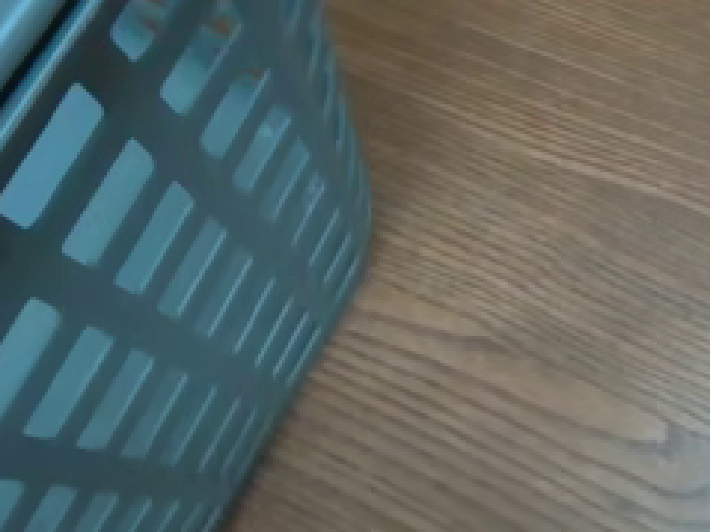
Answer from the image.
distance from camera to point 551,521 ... 36.5 cm
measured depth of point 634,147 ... 40.8 cm
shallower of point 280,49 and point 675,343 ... Point 280,49
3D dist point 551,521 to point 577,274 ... 10.2 cm
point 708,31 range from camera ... 41.7 cm
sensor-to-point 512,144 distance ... 42.2 cm
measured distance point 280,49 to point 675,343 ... 20.8 cm
